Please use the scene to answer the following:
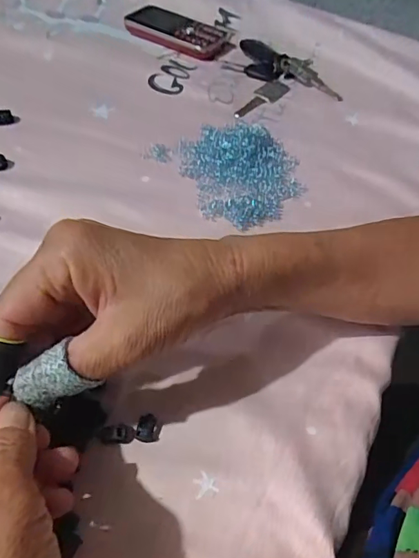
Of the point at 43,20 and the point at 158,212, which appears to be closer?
the point at 158,212

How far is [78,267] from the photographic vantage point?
22.8cm

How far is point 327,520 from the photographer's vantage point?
9.07 inches

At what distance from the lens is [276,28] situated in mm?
591

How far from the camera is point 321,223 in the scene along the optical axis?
0.392 metres

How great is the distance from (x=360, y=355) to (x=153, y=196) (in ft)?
0.715

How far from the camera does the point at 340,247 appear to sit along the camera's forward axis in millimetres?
269

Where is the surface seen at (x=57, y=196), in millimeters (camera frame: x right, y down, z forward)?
(-120, -65, 415)

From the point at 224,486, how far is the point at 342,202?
259mm

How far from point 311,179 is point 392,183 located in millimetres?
76

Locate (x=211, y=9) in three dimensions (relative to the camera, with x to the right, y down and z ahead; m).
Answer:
(0.008, -0.337, 0.641)

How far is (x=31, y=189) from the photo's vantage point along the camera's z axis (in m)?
0.422

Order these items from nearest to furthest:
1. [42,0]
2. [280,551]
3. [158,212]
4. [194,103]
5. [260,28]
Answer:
[280,551] < [158,212] < [194,103] < [260,28] < [42,0]

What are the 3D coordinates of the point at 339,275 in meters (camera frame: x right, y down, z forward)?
(0.077, -0.002, 0.271)

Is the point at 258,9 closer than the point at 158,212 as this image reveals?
No

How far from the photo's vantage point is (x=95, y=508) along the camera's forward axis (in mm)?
252

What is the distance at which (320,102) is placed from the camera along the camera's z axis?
0.501 metres

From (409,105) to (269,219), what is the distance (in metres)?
0.225

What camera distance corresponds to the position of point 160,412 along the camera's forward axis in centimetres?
28.3

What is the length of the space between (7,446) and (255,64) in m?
0.481

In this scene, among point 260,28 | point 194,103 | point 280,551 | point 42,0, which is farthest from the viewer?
point 42,0

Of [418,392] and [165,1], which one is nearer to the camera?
[418,392]

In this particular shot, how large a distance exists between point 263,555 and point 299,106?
16.43 inches
